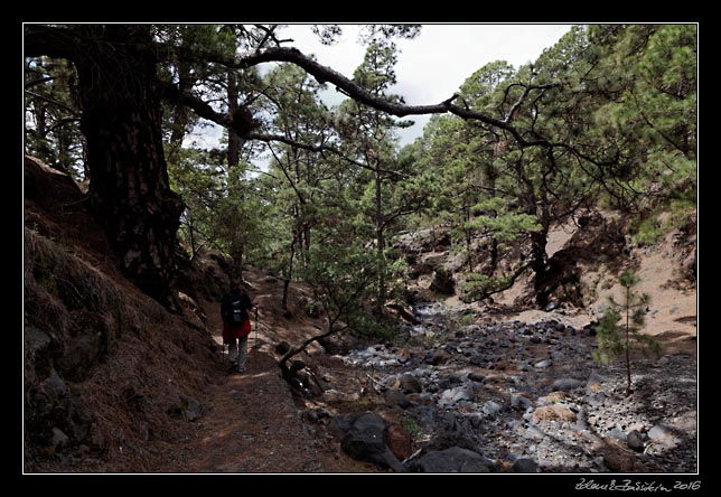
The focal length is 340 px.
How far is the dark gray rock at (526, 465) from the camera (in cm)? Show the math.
Opposite edges: (511, 466), (538, 466)
True size ≈ 36.2 cm
Apparent size = 538 - 511 = 27 px
Depth = focal length · true size / apparent size = 340 · 36.2 / 27 = 455.9 cm
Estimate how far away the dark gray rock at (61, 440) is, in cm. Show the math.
Opposite edges: (57, 427), (57, 449)
True size ≈ 18.7 cm
Apparent size = 449 - 427 = 22 px
Depth = focal length · true size / apparent size = 340 · 18.7 / 22 = 289.0 cm
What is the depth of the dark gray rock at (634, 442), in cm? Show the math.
Opposite edges: (635, 429), (635, 451)
True size ≈ 31.3 cm
Apparent size = 451 - 429 = 22 px
Depth = focal length · true size / apparent size = 340 · 31.3 / 22 = 483.7 cm
